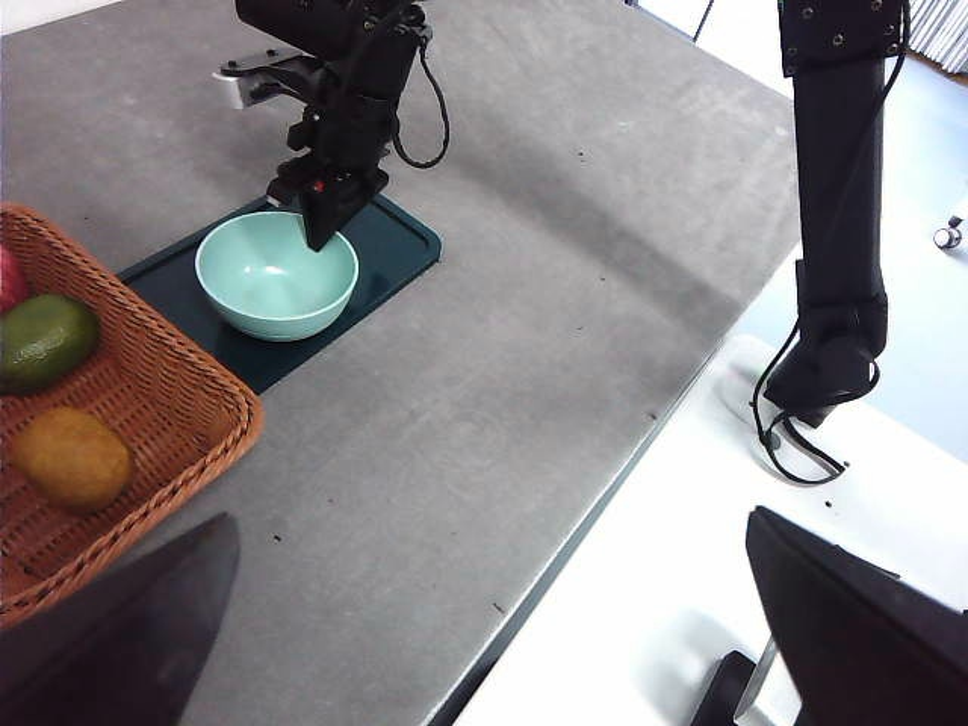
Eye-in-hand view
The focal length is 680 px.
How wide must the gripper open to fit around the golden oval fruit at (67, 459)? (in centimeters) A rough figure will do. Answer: 7 cm.
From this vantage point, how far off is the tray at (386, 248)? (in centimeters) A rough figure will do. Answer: 65 cm.
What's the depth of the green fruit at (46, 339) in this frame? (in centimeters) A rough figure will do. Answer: 47 cm.
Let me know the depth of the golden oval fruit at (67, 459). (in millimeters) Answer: 423 mm.
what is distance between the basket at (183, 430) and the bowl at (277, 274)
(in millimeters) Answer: 167 mm.
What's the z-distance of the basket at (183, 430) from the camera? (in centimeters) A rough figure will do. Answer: 50 cm.
